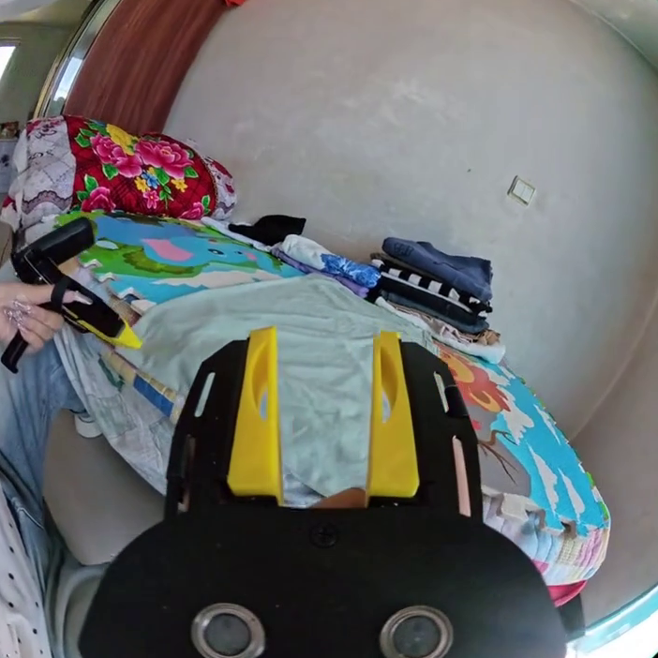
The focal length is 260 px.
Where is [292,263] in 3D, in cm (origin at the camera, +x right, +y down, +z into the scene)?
(-16.1, -29.0, 114.6)

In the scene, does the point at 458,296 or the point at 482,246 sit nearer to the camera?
the point at 458,296

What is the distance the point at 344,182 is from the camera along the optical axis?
1.384 metres

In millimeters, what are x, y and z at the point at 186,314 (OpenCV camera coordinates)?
(-251, -26, 423)

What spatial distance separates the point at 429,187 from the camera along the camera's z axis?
127.7 centimetres

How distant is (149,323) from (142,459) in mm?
252

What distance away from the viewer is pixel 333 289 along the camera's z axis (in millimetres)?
1002

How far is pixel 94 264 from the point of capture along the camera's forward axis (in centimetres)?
44.7

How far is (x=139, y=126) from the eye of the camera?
4.087 ft

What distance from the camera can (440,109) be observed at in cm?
110.9

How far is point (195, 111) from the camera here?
140.5 centimetres

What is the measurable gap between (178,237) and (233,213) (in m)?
0.849

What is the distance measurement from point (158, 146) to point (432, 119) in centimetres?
150.7

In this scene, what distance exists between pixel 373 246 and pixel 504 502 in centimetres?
136.8

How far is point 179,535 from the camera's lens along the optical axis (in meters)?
0.040

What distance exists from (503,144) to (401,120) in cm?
59.7

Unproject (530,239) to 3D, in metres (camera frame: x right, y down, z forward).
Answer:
(1.144, -0.508, 1.190)

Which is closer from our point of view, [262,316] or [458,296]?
[262,316]

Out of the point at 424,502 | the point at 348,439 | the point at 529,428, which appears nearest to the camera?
the point at 424,502

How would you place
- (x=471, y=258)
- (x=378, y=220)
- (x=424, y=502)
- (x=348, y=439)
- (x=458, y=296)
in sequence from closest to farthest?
(x=424, y=502)
(x=348, y=439)
(x=458, y=296)
(x=471, y=258)
(x=378, y=220)

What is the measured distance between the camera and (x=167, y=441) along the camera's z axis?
0.382 meters

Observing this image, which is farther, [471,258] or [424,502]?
[471,258]

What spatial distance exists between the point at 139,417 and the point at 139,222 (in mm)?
789
